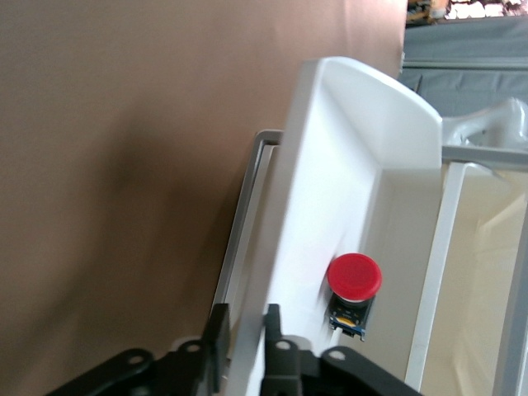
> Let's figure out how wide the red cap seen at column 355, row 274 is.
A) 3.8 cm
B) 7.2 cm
A)
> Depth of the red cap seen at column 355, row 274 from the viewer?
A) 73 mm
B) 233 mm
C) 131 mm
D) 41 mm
B)
